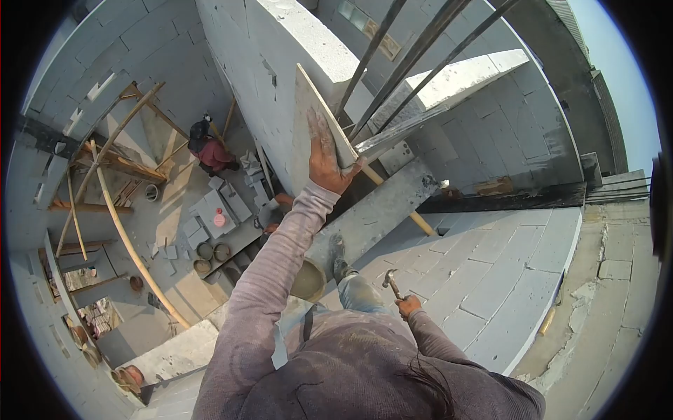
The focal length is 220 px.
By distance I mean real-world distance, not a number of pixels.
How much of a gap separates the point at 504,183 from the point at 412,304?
134.8 cm

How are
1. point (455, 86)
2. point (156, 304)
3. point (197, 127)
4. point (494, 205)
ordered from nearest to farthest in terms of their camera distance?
point (455, 86) < point (494, 205) < point (197, 127) < point (156, 304)

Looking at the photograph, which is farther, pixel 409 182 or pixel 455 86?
pixel 409 182

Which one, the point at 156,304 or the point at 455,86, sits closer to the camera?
the point at 455,86

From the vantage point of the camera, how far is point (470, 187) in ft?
5.569

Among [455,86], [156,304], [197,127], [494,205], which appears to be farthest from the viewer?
[156,304]

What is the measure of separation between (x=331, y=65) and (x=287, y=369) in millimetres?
479

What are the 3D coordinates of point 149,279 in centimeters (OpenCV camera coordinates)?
(-145.1, 55.4, 110.0)

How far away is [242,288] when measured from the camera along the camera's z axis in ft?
1.078

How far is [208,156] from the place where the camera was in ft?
6.358

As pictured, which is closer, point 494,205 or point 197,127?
point 494,205

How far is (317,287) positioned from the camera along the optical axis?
1.270m

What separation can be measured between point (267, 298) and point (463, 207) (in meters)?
1.797

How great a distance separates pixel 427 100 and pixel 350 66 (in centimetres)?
16.0

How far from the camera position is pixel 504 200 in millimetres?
1255

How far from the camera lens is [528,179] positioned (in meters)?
1.080

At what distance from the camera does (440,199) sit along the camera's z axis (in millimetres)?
1982

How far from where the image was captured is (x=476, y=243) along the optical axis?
1.122 meters

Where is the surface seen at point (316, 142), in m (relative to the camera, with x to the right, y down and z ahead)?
(-0.040, -0.117, 0.377)

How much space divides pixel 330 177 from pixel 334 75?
177mm

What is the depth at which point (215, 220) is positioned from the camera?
226.0 centimetres

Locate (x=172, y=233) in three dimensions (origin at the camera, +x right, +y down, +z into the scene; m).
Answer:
(-2.672, 0.423, 2.716)

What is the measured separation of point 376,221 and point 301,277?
625mm
